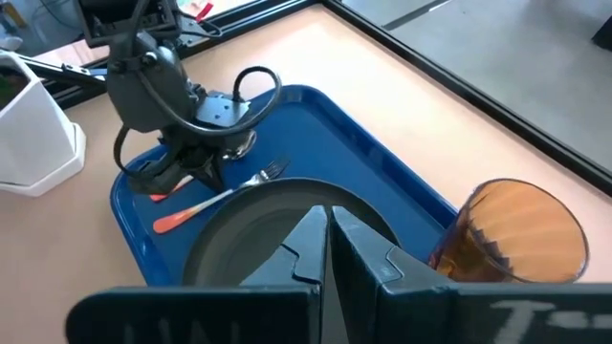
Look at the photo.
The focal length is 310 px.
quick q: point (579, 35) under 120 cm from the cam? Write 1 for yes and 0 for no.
0
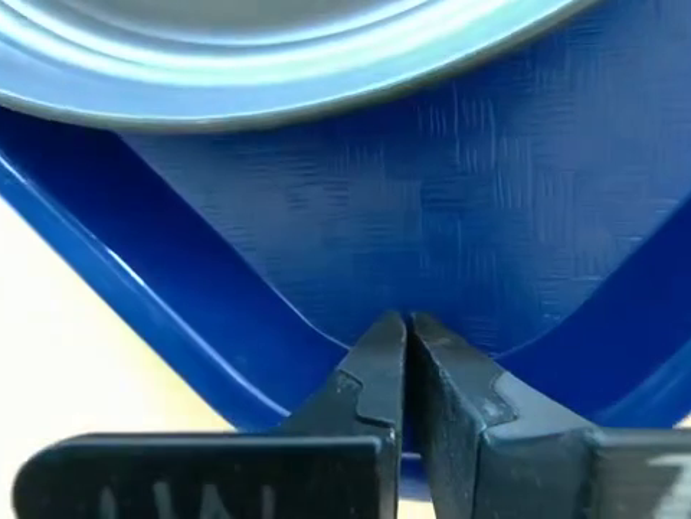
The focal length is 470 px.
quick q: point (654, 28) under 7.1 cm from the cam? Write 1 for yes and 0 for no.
0
